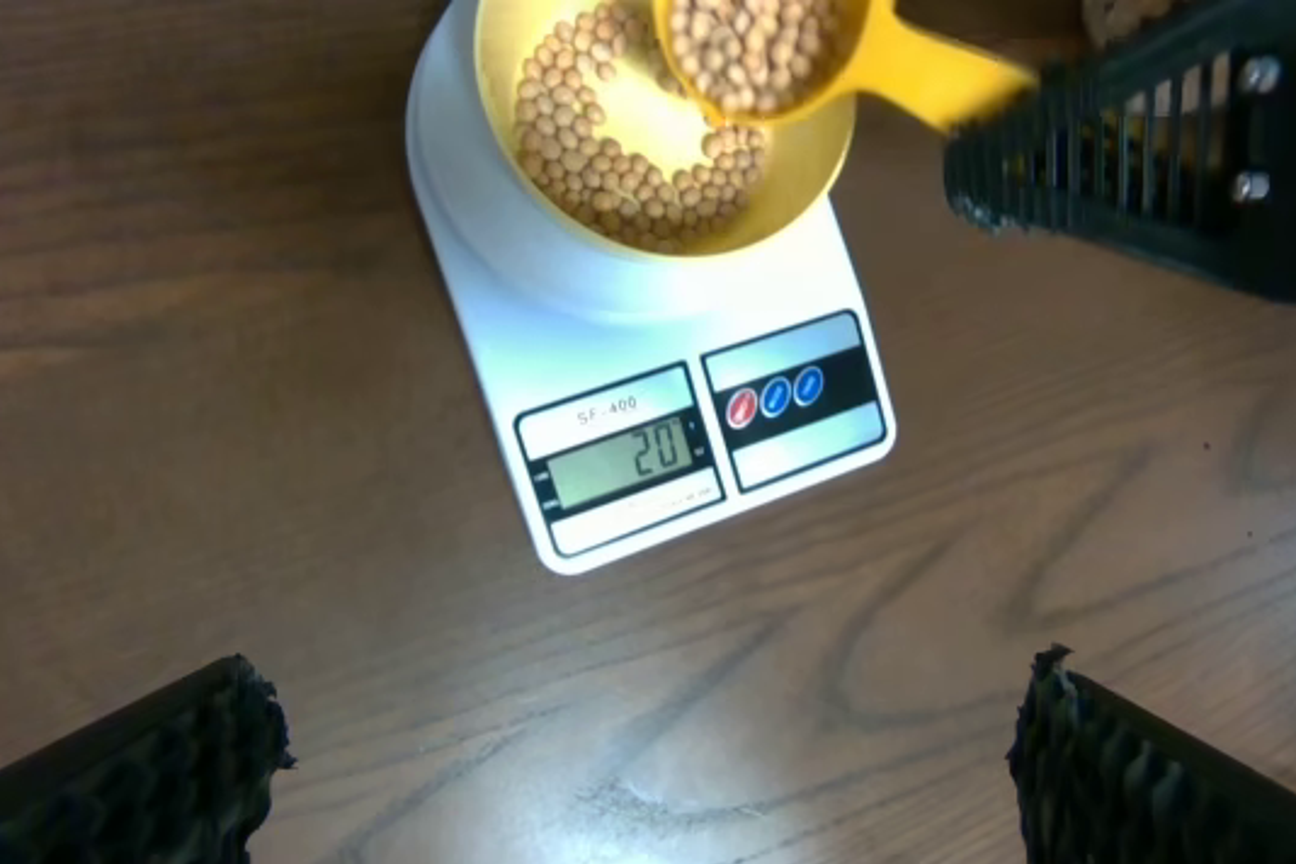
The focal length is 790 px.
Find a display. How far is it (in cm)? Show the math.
Location: (629, 455)
Opposite edges: (556, 485), (684, 439)
Span in the image = sqrt((684 - 556)^2 + (485 - 439)^2) = 136 px
Actual span: about 5.0 cm
Depth = focal length * actual span / span in the image = 790 * 5.0 / 136 = 29.0 cm
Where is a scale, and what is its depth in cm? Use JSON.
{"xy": [491, 292], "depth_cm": 27.7}
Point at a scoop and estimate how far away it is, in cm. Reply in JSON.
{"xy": [758, 52], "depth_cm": 20.7}
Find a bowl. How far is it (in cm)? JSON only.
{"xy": [481, 61], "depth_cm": 22.9}
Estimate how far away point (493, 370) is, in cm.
27.6
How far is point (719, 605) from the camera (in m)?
0.313
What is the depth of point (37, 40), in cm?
27.2
